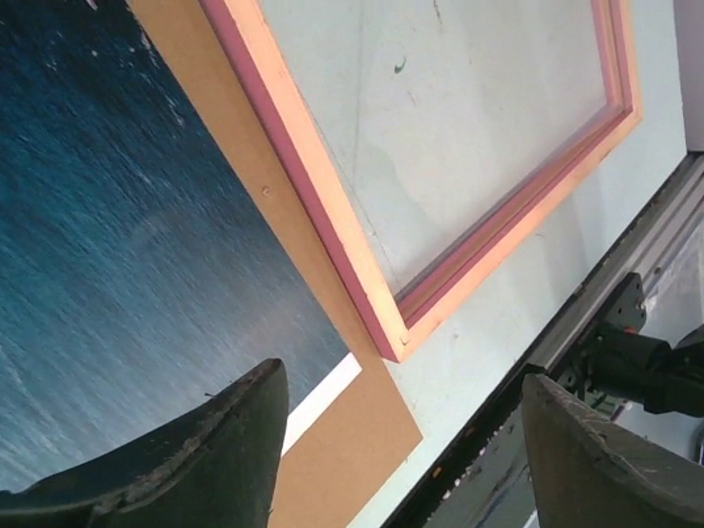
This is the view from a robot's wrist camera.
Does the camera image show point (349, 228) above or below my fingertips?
Above.
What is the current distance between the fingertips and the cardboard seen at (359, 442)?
222 mm.
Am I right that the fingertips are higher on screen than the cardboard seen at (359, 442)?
Yes.
